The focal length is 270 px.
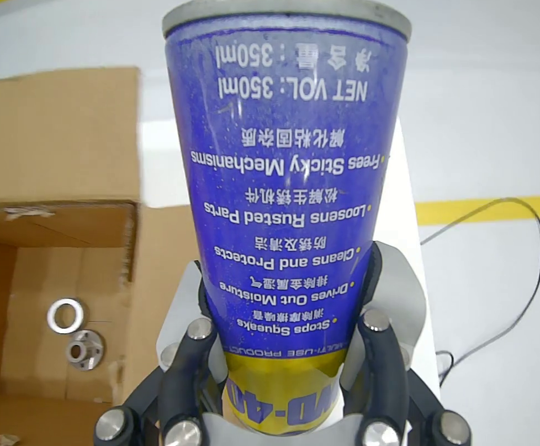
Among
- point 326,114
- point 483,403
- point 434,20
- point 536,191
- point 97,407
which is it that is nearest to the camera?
point 326,114

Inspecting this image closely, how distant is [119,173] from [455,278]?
108.9 centimetres

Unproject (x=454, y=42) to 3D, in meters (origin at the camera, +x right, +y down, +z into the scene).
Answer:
(0.905, -0.895, 1.270)

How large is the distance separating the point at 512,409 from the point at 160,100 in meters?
1.858

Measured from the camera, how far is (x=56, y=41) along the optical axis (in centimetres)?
147.3

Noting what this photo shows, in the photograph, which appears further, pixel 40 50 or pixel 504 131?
pixel 40 50

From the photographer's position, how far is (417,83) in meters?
1.208

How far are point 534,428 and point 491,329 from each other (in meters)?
0.355

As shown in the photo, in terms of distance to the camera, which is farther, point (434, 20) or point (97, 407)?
point (434, 20)

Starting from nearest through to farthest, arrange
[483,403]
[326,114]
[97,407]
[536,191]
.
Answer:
[326,114] → [97,407] → [483,403] → [536,191]

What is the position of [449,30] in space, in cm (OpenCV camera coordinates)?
(89.6, -97.6, 129.6)

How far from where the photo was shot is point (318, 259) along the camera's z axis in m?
0.073

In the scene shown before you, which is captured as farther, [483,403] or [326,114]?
[483,403]

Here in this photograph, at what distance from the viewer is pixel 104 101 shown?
0.264 metres

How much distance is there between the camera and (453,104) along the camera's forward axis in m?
1.163

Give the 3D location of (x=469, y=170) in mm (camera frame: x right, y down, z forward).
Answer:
(838, -216, 1055)

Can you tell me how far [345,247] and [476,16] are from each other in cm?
196.0

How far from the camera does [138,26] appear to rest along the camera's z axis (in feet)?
4.760

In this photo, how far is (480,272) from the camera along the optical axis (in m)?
0.912

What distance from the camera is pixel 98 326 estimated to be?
390 millimetres

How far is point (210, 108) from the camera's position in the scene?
0.219 ft

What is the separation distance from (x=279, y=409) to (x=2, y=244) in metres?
0.531

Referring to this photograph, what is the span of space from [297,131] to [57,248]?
50.5 centimetres
